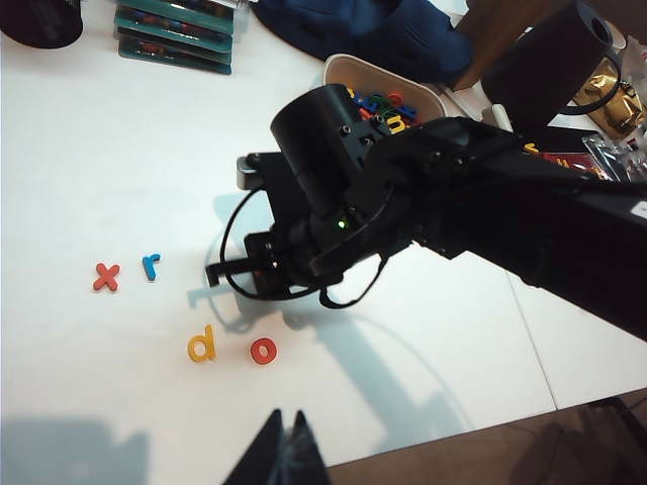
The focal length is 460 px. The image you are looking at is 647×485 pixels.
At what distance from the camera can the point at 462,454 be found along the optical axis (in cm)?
129.3

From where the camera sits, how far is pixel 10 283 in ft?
1.265

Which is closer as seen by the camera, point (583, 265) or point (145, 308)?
point (583, 265)

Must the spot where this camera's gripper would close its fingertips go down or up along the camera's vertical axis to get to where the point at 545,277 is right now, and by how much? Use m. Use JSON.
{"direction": "up", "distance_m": 0.023}

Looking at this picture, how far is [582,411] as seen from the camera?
5.055 ft

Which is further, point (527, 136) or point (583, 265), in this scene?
point (527, 136)

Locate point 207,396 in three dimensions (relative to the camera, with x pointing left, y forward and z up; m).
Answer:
(0.110, 0.408, -0.135)

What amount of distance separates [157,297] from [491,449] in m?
1.230

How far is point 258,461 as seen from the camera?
0.262ft

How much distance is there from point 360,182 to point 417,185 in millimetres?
37

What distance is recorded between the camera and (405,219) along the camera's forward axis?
24.1cm

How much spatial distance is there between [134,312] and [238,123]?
25.9 centimetres

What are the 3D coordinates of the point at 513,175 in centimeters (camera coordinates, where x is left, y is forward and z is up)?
(-8.3, 21.2, 3.2)

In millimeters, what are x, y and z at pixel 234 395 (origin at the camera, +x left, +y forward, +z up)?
(89, 417, -138)

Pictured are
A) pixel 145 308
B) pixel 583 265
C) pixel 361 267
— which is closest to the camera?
pixel 583 265

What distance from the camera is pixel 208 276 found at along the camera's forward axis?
14.13 inches

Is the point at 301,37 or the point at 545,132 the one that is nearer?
the point at 301,37

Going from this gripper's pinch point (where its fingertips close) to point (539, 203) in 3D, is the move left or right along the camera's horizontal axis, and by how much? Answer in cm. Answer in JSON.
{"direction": "right", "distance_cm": 10.0}

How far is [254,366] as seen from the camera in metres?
0.436

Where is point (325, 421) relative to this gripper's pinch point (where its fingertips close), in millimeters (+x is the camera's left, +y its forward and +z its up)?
(-2, 344, -132)

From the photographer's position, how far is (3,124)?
441 mm

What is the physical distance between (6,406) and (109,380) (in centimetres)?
7.3

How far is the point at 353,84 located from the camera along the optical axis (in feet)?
2.123

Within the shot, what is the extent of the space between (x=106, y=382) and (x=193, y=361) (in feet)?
0.232

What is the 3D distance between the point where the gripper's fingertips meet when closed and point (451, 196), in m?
0.154

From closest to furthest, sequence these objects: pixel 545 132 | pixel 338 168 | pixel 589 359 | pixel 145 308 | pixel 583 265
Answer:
pixel 583 265
pixel 338 168
pixel 145 308
pixel 589 359
pixel 545 132

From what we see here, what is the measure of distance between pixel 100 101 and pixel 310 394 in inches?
14.91
